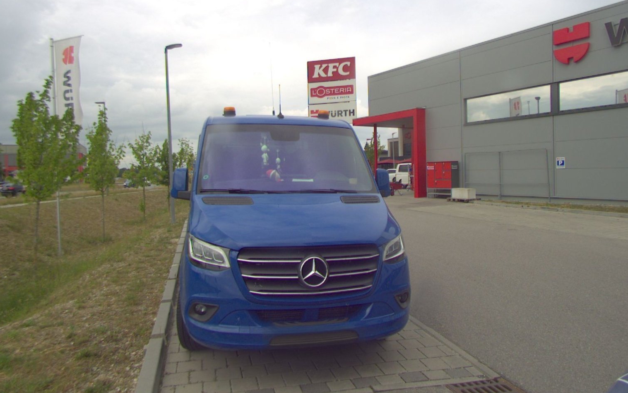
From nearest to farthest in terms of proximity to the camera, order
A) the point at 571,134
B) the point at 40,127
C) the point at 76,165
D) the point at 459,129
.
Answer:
1. the point at 40,127
2. the point at 76,165
3. the point at 571,134
4. the point at 459,129

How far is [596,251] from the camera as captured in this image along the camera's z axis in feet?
24.0

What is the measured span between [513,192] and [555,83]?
4385mm

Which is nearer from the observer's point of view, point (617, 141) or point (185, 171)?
point (185, 171)

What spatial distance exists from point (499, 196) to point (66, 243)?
18504mm

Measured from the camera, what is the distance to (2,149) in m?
6.65

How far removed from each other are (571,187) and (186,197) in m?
15.8

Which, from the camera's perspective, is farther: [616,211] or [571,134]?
[571,134]

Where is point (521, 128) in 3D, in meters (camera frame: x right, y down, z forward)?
(8.42, -2.66, 16.85)

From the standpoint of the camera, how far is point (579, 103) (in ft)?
49.6

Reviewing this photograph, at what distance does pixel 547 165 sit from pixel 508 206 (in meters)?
3.03

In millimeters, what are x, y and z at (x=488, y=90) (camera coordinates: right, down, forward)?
(7535, -4405, 17847)

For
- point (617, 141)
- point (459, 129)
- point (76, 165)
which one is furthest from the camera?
point (459, 129)

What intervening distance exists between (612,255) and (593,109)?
10062 mm

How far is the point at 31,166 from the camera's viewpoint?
11.8 meters

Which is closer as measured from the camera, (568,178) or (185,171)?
(185,171)

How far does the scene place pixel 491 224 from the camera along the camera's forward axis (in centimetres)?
1067

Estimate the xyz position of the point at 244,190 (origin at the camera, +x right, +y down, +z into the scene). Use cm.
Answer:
(-62, -6, 368)

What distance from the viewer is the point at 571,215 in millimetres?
11695

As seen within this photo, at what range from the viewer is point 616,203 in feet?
44.4

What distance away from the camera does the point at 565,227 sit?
987 centimetres

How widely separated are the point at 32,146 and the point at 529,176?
17480mm

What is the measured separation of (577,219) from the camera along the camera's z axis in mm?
10929
